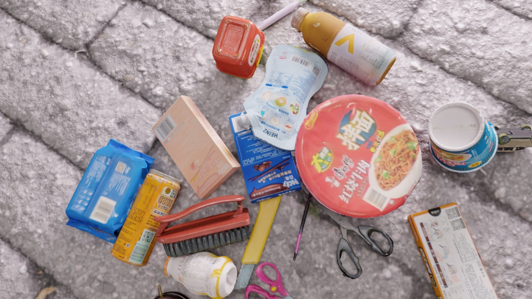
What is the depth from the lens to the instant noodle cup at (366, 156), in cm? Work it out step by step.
Opposite edges: (295, 156), (422, 156)
Actual size across the line of sight ≈ 19.7 cm
Apparent size = 422 − 295 = 127 px
Focal length ≈ 380 px
Depth = focal length × actual size ÷ apparent size = 380 × 19.7 ÷ 127 = 58.9 cm
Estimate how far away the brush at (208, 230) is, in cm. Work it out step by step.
Opposite edges: (156, 237), (248, 214)
Actual size across the line of sight ≈ 14.7 cm
Apparent size = √((248 − 156)² + (237 − 214)²) = 95 px
Depth = focal length × actual size ÷ apparent size = 380 × 14.7 ÷ 95 = 58.8 cm
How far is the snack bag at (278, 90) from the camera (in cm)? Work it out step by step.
Opposite edges: (303, 48), (262, 140)
Actual size across the line of sight ≈ 16.8 cm
Apparent size = √((303 − 262)² + (140 − 48)²) = 101 px
Depth = focal length × actual size ÷ apparent size = 380 × 16.8 ÷ 101 = 63.2 cm
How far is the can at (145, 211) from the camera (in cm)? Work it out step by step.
Opposite edges: (166, 174), (126, 262)
Actual size across the line of sight ≈ 15.5 cm
Apparent size = √((166 − 126)² + (262 − 174)²) = 97 px
Depth = focal length × actual size ÷ apparent size = 380 × 15.5 ÷ 97 = 60.7 cm
